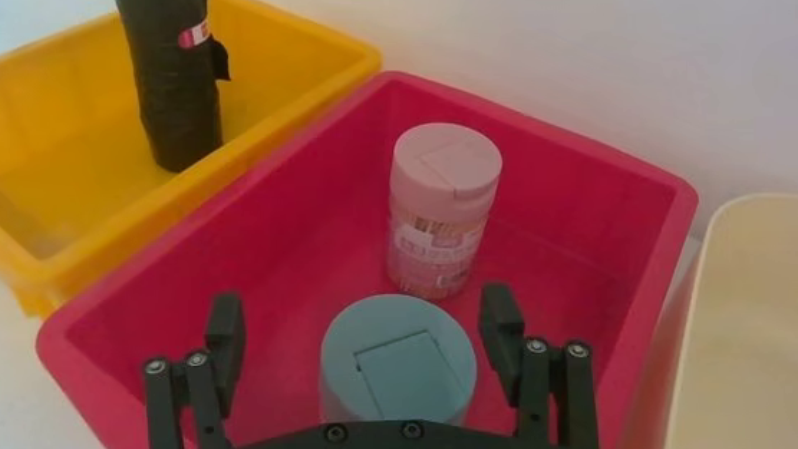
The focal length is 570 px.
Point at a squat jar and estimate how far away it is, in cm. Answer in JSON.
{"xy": [398, 360], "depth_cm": 17.6}
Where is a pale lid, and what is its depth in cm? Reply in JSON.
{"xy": [442, 208], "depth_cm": 24.8}
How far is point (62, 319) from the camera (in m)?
0.201
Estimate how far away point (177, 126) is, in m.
0.340
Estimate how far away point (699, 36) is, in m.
0.292
